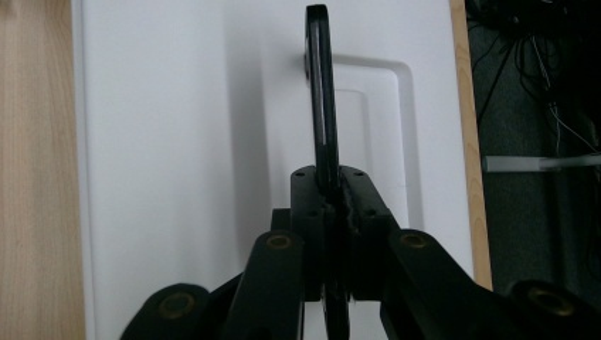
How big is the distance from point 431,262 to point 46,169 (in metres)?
0.259

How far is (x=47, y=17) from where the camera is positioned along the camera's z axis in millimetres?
222

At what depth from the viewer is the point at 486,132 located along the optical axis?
129.5 centimetres

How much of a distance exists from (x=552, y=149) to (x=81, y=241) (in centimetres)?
184.3

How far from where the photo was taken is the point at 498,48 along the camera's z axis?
4.412 ft

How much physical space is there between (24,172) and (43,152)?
0.017 meters

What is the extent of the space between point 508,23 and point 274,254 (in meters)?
1.606

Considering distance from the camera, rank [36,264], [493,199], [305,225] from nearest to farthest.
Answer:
[305,225]
[36,264]
[493,199]

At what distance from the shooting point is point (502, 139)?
52.39 inches

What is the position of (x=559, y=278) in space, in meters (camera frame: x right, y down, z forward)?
(1.234, 0.518, 1.456)

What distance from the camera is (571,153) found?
4.926 ft

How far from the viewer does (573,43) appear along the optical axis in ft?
4.911

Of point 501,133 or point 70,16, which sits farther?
point 501,133

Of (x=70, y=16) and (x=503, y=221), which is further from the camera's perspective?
(x=503, y=221)

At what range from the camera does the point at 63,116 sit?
8.76 inches

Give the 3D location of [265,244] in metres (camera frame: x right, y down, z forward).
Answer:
(-0.008, 0.017, 0.071)

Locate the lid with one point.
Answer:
(176, 142)

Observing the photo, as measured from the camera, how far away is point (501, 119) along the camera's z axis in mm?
1332
